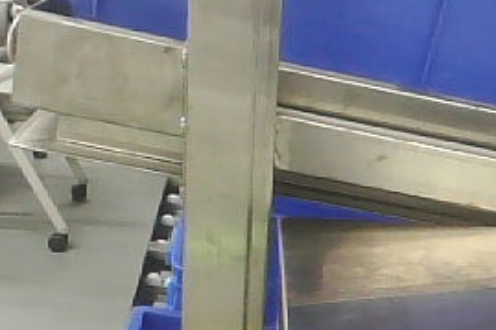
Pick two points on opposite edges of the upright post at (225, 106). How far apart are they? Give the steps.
Physical span ≈ 6.1 cm
Opposite edges: (187, 106), (275, 108)
Apparent span = √((275 − 187)² + (108 − 106)²) = 88 px
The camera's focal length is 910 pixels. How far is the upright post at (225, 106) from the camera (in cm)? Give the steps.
Depth = focal length × physical span ÷ apparent span = 910 × 6.1 ÷ 88 = 63.1 cm
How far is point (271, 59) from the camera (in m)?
0.619
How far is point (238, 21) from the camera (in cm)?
60.5
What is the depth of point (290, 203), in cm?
70.1
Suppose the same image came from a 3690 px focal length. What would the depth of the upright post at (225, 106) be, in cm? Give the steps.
Depth = focal length × physical span ÷ apparent span = 3690 × 6.1 ÷ 88 = 255.8 cm
